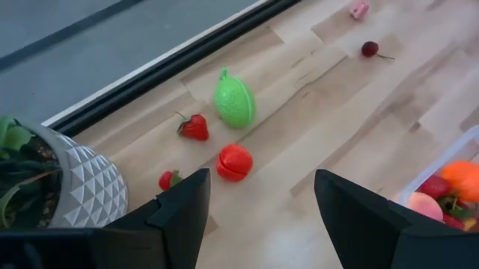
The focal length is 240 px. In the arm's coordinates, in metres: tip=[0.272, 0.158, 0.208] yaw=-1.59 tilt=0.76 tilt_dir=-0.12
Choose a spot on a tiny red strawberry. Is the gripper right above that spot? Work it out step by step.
Tiny red strawberry: pixel (170, 178)
Spot straight below the gripper: (235, 218)
Gap right in the image ≈ -0.079 m
Gap up in the image ≈ 0.042 m
Image right, in the arm's axes = (cos(yaw), sin(yaw)) = (cos(-1.59), sin(-1.59)) = (-0.019, -1.000)
Image up, in the arm's axes = (-sin(yaw), cos(yaw)) = (1.000, -0.019)
Move = gap right × image right + gap up × image up = -0.079 × (-0.019, -1.000) + 0.042 × (1.000, -0.019) = (0.044, 0.078) m
Target = tip + move = (0.272, 0.158) + (0.044, 0.078) = (0.316, 0.236) m
Distance to move = √(0.044² + 0.078²) = 0.090 m
Lined up (within 0.02 m)? 0.090 ≥ 0.02, so no
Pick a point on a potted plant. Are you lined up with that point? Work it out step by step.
Potted plant: pixel (63, 187)
Spot straight below the gripper: (235, 218)
Gap right in the image ≈ -0.134 m
Gap up in the image ≈ 0.010 m
Image right, in the arm's axes = (cos(yaw), sin(yaw)) = (cos(-1.59), sin(-1.59)) = (-0.019, -1.000)
Image up, in the arm's axes = (-sin(yaw), cos(yaw)) = (1.000, -0.019)
Move = gap right × image right + gap up × image up = -0.134 × (-0.019, -1.000) + 0.010 × (1.000, -0.019) = (0.013, 0.134) m
Target = tip + move = (0.272, 0.158) + (0.013, 0.134) = (0.285, 0.292) m
Distance to move = √(0.013² + 0.134²) = 0.135 m
Lined up (within 0.02 m)? 0.135 ≥ 0.02, so no
